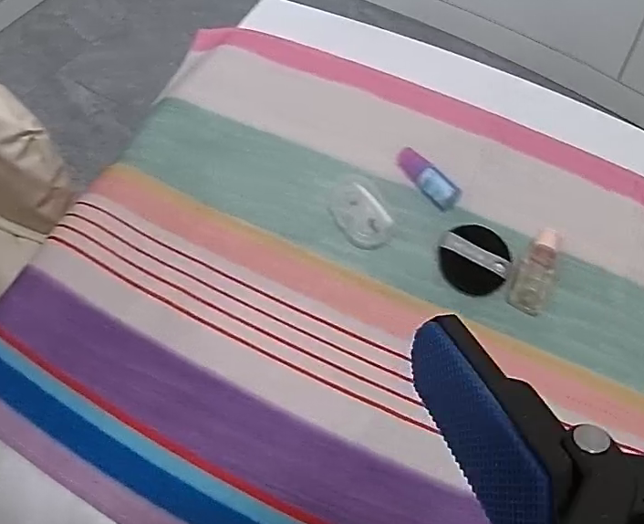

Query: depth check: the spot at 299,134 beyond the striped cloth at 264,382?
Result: Yes
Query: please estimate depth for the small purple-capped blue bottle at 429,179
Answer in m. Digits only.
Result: 0.417
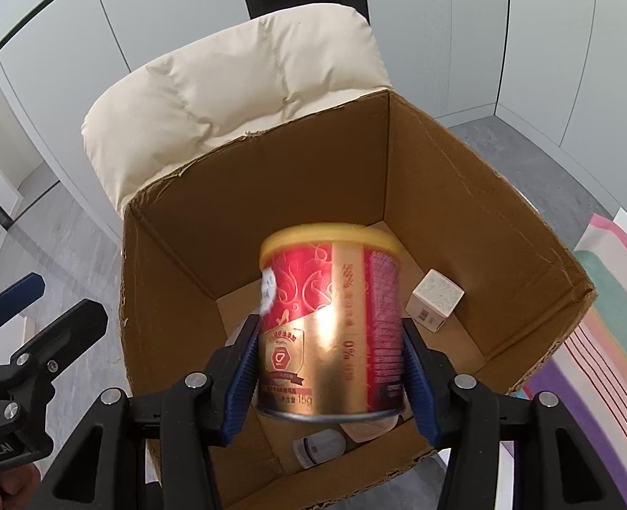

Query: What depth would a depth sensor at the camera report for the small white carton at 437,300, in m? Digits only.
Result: 0.312
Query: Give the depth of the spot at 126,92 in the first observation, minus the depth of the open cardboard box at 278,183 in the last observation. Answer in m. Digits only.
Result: 0.762
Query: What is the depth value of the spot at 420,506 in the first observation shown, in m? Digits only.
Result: 0.316
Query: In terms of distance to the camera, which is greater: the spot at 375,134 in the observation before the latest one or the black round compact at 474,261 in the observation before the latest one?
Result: spot at 375,134 in the observation before the latest one
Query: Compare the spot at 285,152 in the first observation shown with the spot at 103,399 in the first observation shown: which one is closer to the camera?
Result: spot at 103,399 in the first observation shown
